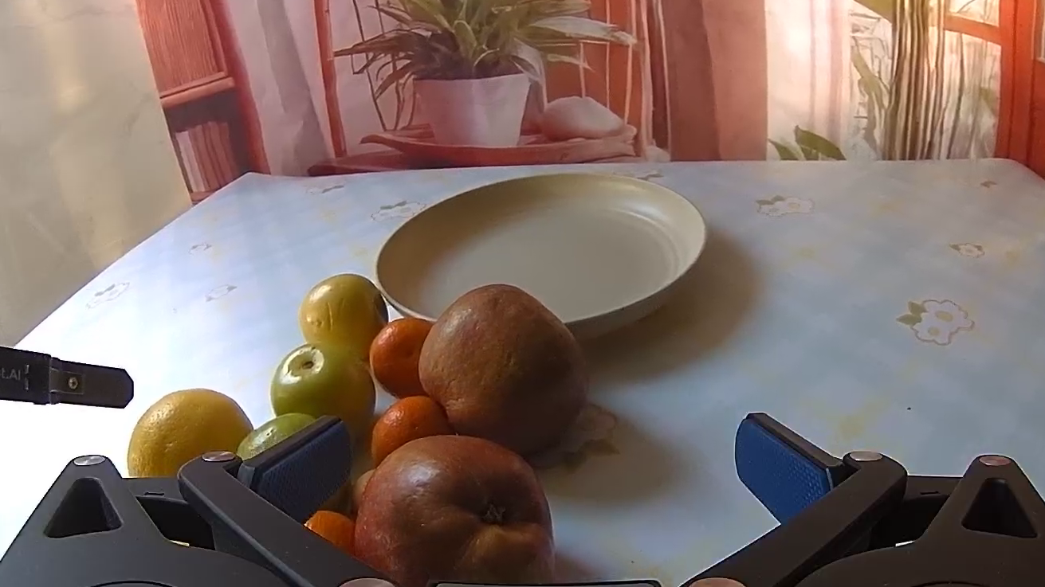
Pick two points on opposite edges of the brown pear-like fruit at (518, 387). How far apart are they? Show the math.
True span: about 6.7 cm
Endpoints: (443, 312), (566, 435)
Span in pixels = sqrt((566 - 443)^2 + (435 - 312)^2) = 174 px
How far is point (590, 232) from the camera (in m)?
0.394
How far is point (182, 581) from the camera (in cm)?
5.2
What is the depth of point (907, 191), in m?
0.414
